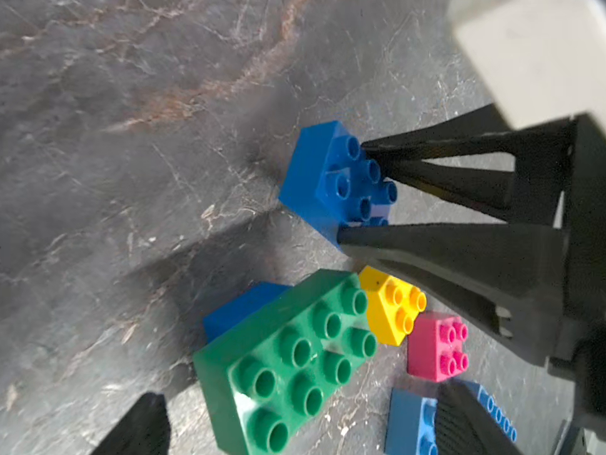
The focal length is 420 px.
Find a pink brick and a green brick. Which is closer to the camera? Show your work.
Pink brick: at (438, 359), depth ≈ 23.9 cm
Green brick: at (272, 370), depth ≈ 12.3 cm
Compare the depths: 12.3 < 23.9
Answer: green brick
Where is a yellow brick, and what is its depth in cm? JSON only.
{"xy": [397, 299], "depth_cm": 20.8}
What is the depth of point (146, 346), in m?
0.14
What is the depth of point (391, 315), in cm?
20.8
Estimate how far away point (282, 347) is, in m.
0.13
